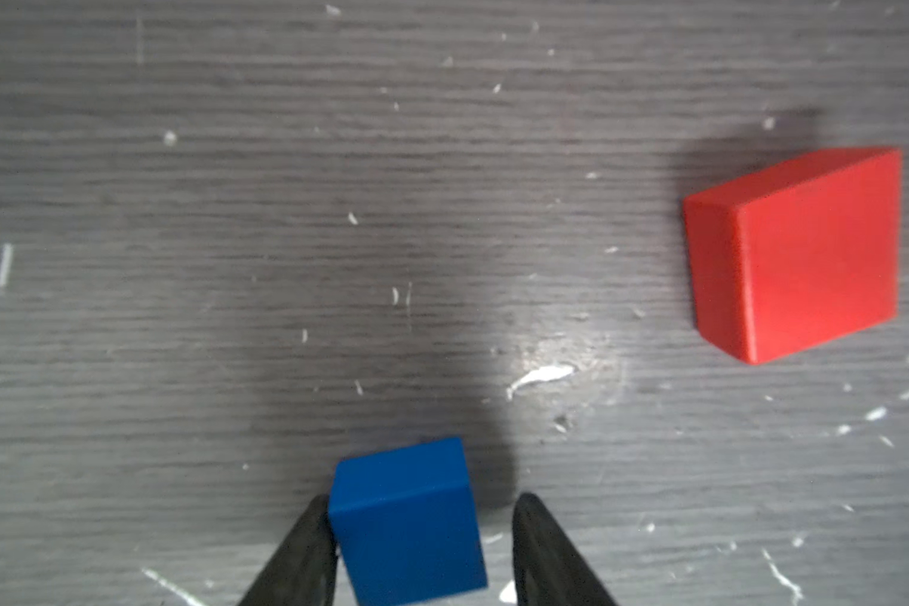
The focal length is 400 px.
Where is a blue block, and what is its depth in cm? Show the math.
Position in the image: (401, 509)
Edges: (337, 540), (475, 511)
Size in the image = √((475 - 337)² + (540 - 511)²) = 141 px
Real size ≈ 2.8 cm
Distance from the camera = focal length × real size / size in the image = 400 × 2.8 / 141 = 7.9 cm
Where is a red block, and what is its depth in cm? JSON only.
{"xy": [791, 233], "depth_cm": 7.0}
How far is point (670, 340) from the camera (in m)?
0.090
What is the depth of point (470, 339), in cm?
8.7
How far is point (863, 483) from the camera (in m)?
0.104
